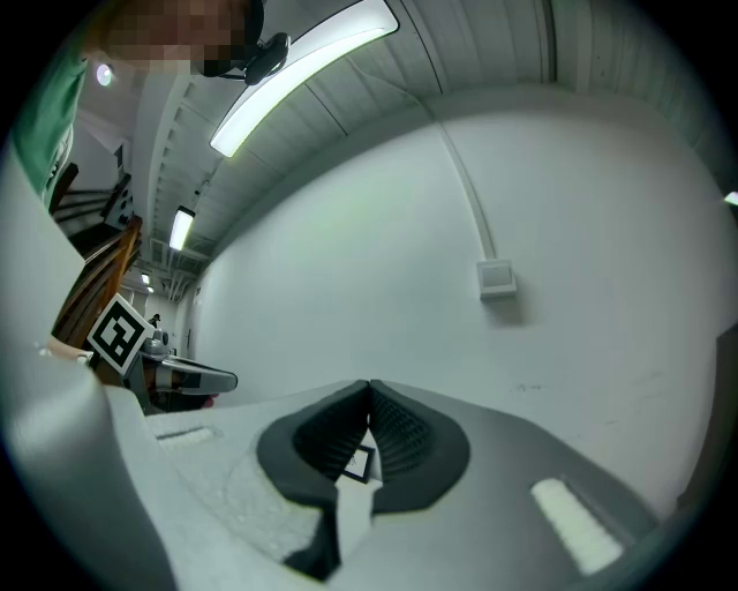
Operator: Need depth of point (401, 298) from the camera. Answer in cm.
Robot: That's 50.6 centimetres.
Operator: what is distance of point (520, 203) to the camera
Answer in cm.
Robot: It's 38.8 centimetres away.
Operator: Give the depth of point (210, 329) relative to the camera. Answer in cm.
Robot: It's about 135.0 centimetres away.
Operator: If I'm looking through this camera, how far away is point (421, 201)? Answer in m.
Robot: It's roughly 0.556 metres from the lens.
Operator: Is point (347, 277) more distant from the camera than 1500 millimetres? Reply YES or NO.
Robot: NO
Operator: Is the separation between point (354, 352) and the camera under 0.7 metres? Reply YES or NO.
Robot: YES
